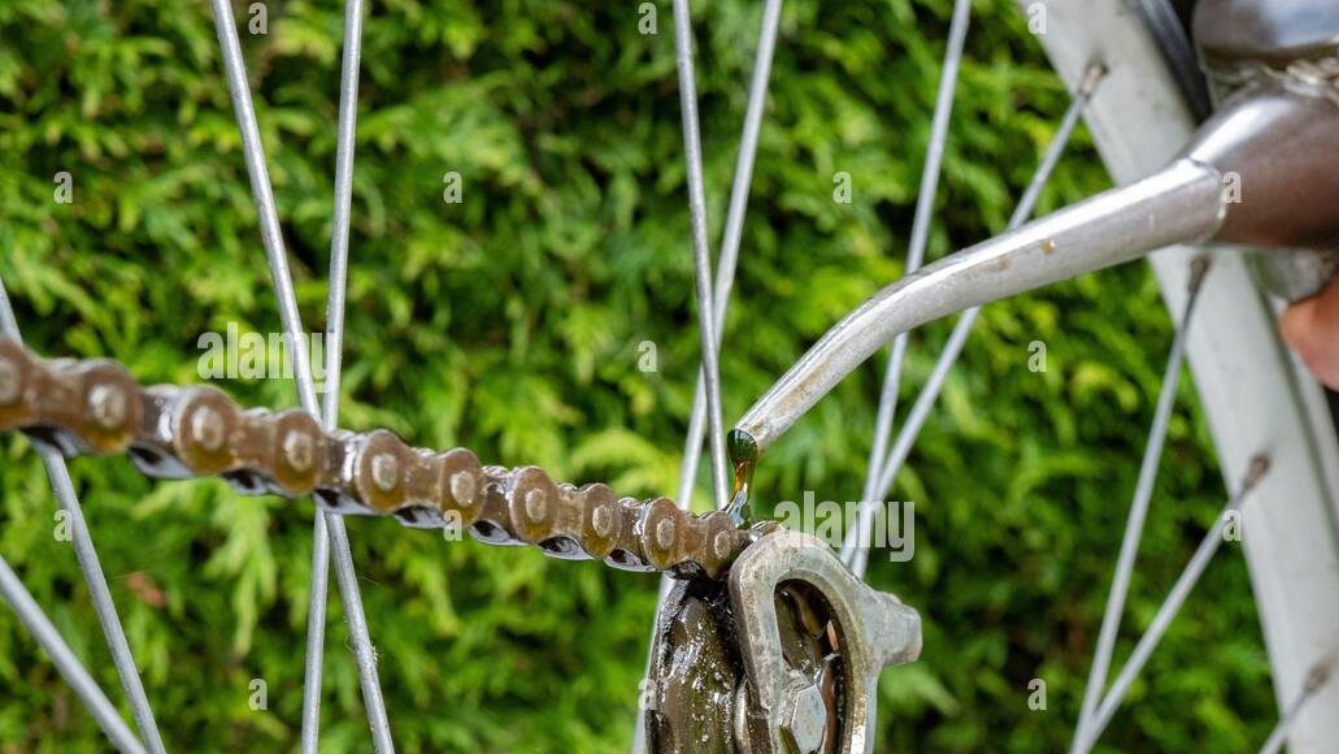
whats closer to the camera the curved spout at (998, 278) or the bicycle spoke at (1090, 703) The curved spout.
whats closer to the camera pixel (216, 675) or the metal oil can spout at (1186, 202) The metal oil can spout at (1186, 202).
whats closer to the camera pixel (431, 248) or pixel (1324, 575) Pixel (1324, 575).
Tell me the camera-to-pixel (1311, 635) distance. About 56.1 centimeters.
